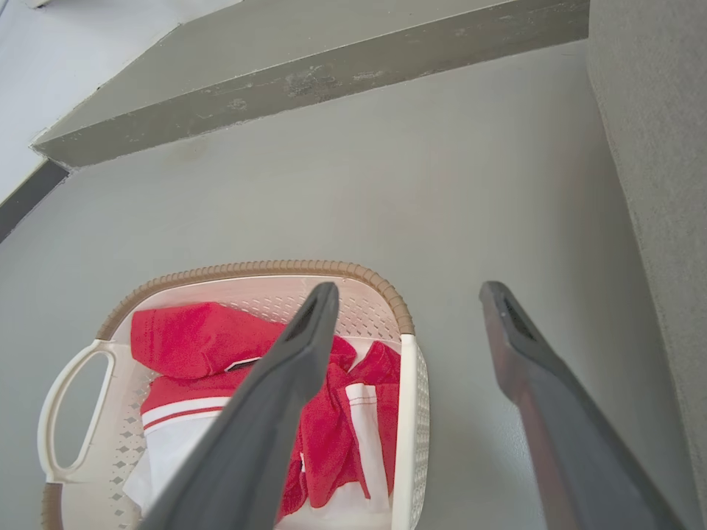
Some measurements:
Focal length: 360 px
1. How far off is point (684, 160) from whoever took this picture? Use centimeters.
14.8 centimeters
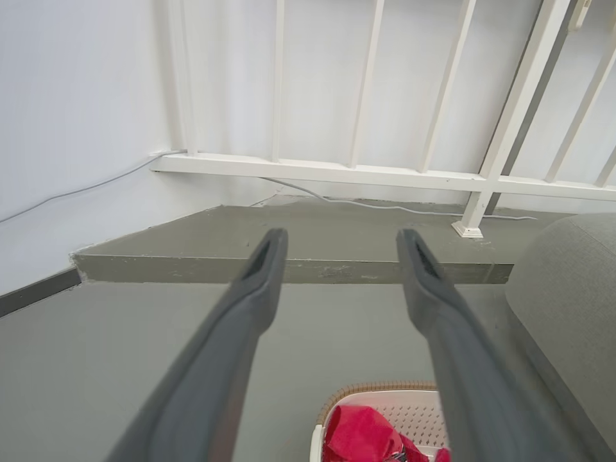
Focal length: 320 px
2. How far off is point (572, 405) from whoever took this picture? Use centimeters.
47.8 centimeters
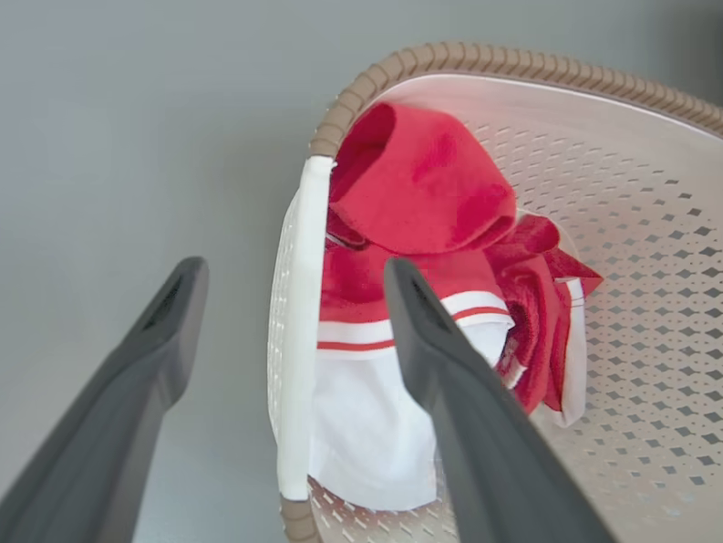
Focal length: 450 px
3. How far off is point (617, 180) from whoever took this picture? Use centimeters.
29.2 centimeters
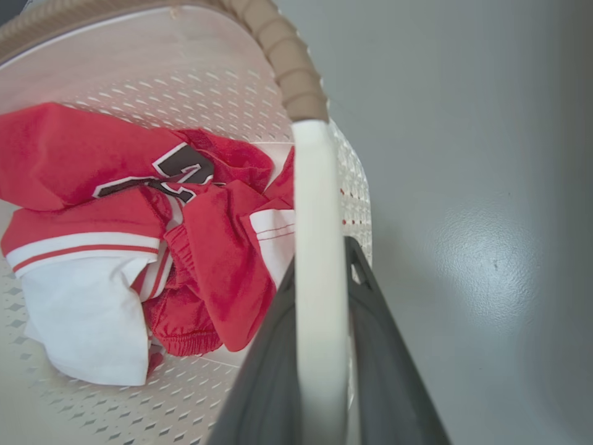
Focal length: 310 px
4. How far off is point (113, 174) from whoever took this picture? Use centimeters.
19.7 centimeters
